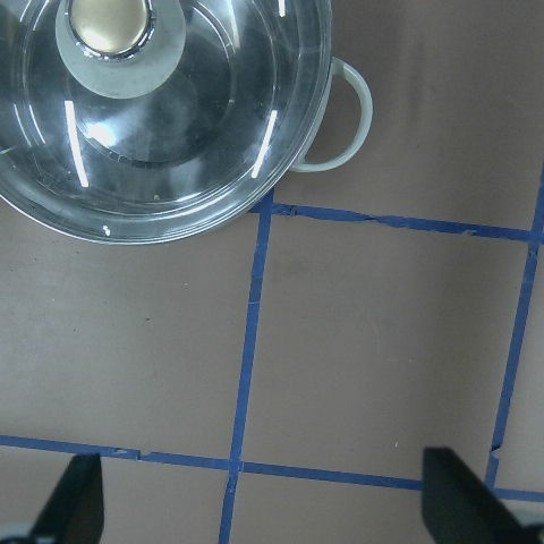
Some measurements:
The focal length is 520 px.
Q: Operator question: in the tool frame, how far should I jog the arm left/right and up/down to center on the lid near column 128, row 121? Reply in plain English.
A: The sideways and vertical offset from the gripper's axis to the lid near column 128, row 121 is 3.4 in left and 6.0 in up.
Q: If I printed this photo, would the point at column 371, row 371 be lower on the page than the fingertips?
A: No.
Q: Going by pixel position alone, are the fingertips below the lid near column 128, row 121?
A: Yes.
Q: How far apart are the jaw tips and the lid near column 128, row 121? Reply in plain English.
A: Straight-line range from the fingertips to the lid near column 128, row 121: 12.7 in.
